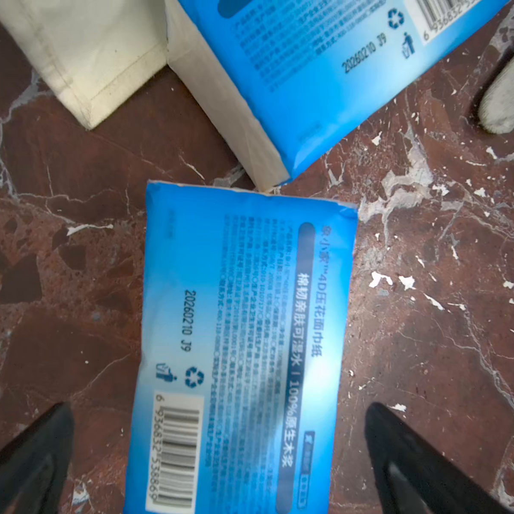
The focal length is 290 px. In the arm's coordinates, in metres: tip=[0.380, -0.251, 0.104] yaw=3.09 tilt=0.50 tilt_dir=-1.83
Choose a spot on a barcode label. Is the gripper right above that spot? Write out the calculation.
Barcode label: at (177, 409)
Spot straight below the gripper: (216, 389)
Offset right in the picture ≈ -0.016 m
Offset up in the picture ≈ -0.008 m
Picture right, in the arm's axes = (cos(yaw), sin(yaw)) = (cos(3.09), sin(3.09)) = (-0.999, 0.052)
Picture up, in the arm's axes = (-sin(yaw), cos(yaw)) = (-0.052, -0.999)
Move = offset right · picture right + offset up · picture up = -0.016 · (-0.999, 0.052) + (-0.008) · (-0.052, -0.999) = (0.016, 0.007) m
Goal = tip + move = (0.380, -0.251) + (0.016, 0.007) = (0.396, -0.244) m
Distance to move = √(0.016² + 0.007²) = 0.017 m
Lined up (within 0.02 m)? 0.017 < 0.02, so yes
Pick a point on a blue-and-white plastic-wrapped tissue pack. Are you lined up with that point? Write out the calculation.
Blue-and-white plastic-wrapped tissue pack: at (248, 258)
Spot straight below the gripper: (216, 389)
Offset right in the picture ≈ 0.012 m
Offset up in the picture ≈ 0.050 m
Picture right, in the arm's axes = (cos(yaw), sin(yaw)) = (cos(3.09), sin(3.09)) = (-0.999, 0.052)
Picture up, in the arm's axes = (-sin(yaw), cos(yaw)) = (-0.052, -0.999)
Move = offset right · picture right + offset up · picture up = 0.012 · (-0.999, 0.052) + 0.050 · (-0.052, -0.999) = (-0.015, -0.049) m
Goal = tip + move = (0.380, -0.251) + (-0.015, -0.049) = (0.365, -0.300) m
Distance to move = √((-0.015)² + (-0.049)²) = 0.051 m
Lined up (within 0.02 m)? 0.051 ≥ 0.02, so no
